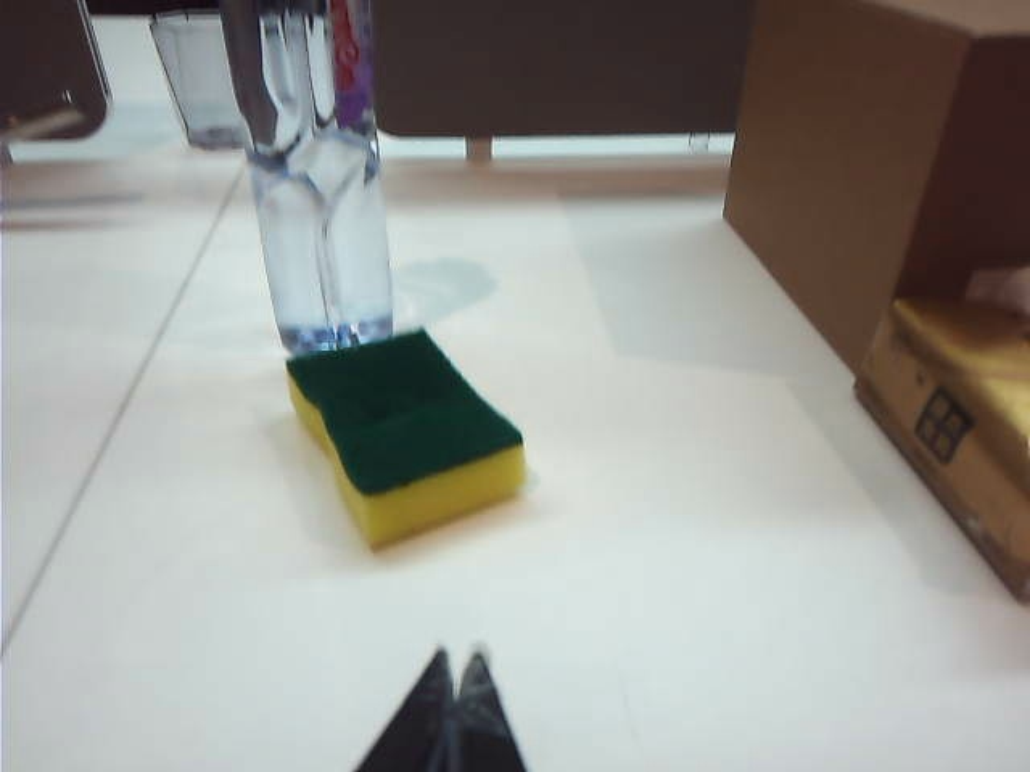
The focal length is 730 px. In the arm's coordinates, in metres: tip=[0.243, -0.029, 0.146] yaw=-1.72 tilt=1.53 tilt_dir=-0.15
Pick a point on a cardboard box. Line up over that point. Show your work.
Cardboard box: pixel (869, 179)
Spot straight below the gripper: below the image
Offset right in the image ≈ 0.176 m
Offset up in the image ≈ 0.304 m
Image right, in the arm's axes = (cos(yaw), sin(yaw)) = (cos(-1.72), sin(-1.72)) = (-0.149, -0.989)
Image up, in the arm's axes = (-sin(yaw), cos(yaw)) = (0.989, -0.149)
Move = offset right * image right + offset up * image up = 0.176 * (-0.149, -0.989) + 0.304 * (0.989, -0.149) = (0.274, -0.219) m
Target = tip + move = (0.243, -0.029) + (0.274, -0.219) = (0.517, -0.248) m
Length of the move = sqrt(0.274^2 + (-0.219)^2) = 0.351 m
Lined up before moving (within 0.02 m)? 0.351 >= 0.02, so no
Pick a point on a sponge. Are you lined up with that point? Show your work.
Sponge: pixel (407, 435)
Spot straight below the gripper: below the image
Offset right in the image ≈ -0.041 m
Offset up in the image ≈ 0.179 m
Image right, in the arm's axes = (cos(yaw), sin(yaw)) = (cos(-1.72), sin(-1.72)) = (-0.149, -0.989)
Image up, in the arm's axes = (-sin(yaw), cos(yaw)) = (0.989, -0.149)
Move = offset right * image right + offset up * image up = -0.041 * (-0.149, -0.989) + 0.179 * (0.989, -0.149) = (0.183, 0.014) m
Target = tip + move = (0.243, -0.029) + (0.183, 0.014) = (0.426, -0.015) m
Length of the move = sqrt(0.183^2 + 0.014^2) = 0.184 m
Lined up (within 0.02 m)? 0.184 >= 0.02, so no
